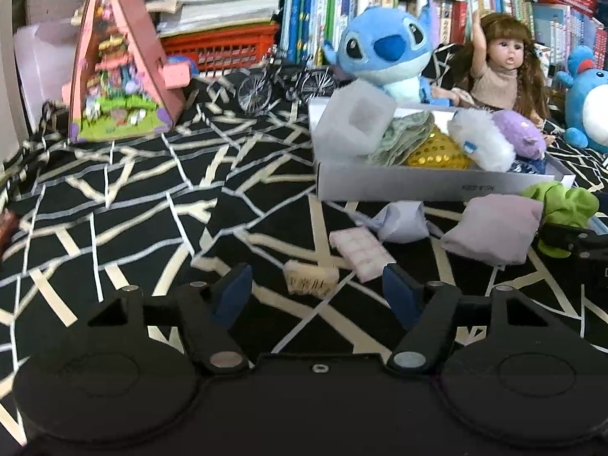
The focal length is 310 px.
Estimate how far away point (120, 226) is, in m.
0.217
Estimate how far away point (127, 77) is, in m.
0.360
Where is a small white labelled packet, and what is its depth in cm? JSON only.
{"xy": [310, 282], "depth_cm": 17.1}
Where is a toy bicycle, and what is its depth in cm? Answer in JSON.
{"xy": [280, 84], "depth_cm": 49.0}
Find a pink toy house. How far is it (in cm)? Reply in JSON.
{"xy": [116, 76], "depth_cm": 35.5}
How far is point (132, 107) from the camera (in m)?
0.381
